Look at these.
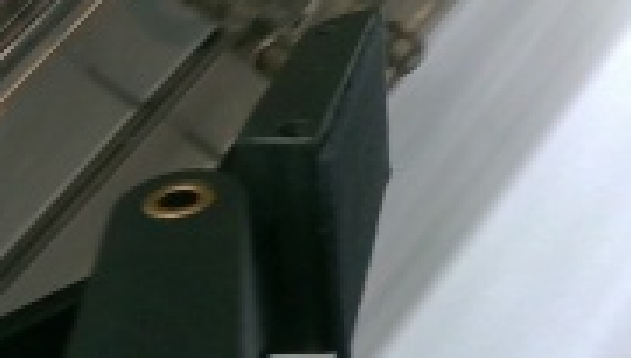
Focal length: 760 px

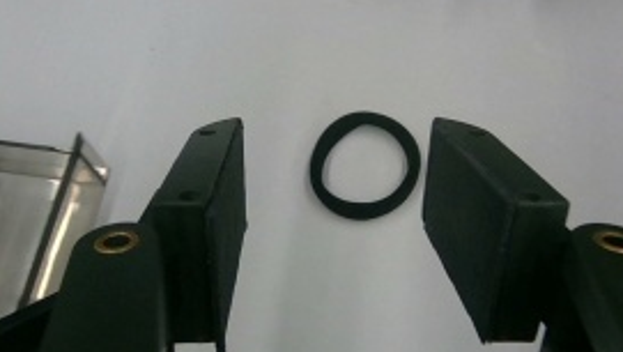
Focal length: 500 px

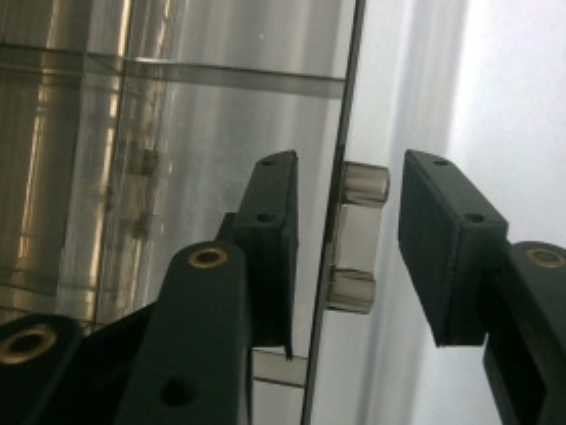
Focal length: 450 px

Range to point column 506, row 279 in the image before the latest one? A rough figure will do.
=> around 0.08 m
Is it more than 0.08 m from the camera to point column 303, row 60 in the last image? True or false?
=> true
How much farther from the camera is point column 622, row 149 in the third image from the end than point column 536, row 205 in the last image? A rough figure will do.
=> 0.05 m
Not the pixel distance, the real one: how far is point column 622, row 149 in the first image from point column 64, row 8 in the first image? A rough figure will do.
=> around 0.13 m
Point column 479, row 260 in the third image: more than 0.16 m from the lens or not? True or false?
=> false
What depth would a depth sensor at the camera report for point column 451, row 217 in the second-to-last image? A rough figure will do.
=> around 0.09 m
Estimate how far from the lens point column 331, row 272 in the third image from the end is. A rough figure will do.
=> around 0.08 m
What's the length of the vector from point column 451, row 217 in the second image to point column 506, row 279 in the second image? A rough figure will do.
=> around 0.02 m
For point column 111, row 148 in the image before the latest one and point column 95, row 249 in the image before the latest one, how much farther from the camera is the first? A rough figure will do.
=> around 0.16 m
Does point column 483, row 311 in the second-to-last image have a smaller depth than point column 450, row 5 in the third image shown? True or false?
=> true
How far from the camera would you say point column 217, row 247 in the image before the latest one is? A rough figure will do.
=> around 0.08 m
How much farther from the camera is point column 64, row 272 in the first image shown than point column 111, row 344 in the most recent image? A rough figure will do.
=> 0.08 m
